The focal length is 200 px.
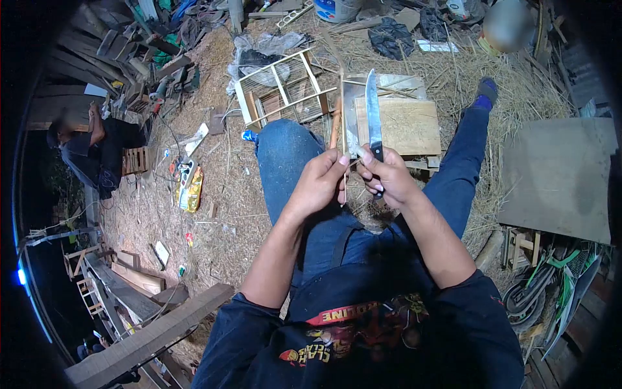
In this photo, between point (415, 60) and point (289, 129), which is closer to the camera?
point (289, 129)

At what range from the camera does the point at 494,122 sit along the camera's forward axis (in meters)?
0.624

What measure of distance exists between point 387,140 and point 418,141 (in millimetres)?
111

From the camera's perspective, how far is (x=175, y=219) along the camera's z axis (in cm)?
108.3

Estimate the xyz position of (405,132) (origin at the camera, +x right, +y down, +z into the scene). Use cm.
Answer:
(27.7, -21.6, 57.0)

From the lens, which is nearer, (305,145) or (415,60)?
(305,145)

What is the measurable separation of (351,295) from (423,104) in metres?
0.616

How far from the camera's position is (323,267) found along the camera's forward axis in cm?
42.6

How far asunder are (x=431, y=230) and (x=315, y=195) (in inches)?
8.49

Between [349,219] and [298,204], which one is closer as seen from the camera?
[298,204]

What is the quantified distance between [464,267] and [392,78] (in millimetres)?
637

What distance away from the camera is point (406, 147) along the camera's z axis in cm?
57.5

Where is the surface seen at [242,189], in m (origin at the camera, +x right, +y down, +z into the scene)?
(-0.380, -0.053, 0.944)

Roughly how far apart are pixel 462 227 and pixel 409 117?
1.253ft

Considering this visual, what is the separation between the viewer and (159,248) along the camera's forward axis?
3.742 feet

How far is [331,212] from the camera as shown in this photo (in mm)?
432

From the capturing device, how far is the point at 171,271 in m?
1.101

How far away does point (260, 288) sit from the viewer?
32.4 cm

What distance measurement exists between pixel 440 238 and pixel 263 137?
0.392 metres

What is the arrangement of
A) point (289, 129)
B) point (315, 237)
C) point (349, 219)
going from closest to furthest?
point (289, 129)
point (315, 237)
point (349, 219)

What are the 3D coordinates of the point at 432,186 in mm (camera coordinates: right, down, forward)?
(334, -40, 516)

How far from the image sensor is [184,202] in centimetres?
103.9

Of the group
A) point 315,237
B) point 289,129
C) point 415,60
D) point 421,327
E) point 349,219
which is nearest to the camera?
point 421,327
